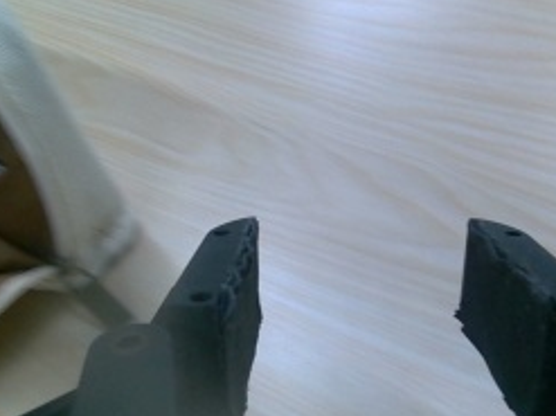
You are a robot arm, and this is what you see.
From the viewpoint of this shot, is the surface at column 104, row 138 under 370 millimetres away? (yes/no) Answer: Yes.
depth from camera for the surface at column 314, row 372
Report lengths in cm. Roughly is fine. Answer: 17 centimetres.
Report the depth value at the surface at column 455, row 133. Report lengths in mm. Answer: 217 millimetres.
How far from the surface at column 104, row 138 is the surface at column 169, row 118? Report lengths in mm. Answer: 34 millimetres.
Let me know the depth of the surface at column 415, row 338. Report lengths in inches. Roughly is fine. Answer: 7 inches.
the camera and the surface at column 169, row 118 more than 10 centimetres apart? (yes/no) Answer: Yes.
